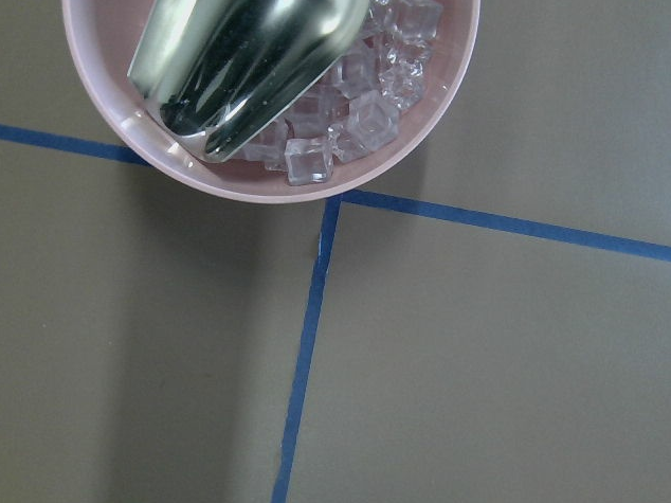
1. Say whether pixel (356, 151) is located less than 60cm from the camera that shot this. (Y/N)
Y
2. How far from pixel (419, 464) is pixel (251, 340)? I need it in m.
Somewhere around 0.147m.
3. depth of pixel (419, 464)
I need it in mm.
Depth: 345mm.
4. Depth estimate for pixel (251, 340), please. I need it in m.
Approximately 0.338m.
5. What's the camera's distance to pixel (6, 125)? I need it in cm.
Looks like 32.9cm.
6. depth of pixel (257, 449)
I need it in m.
Roughly 0.342m.
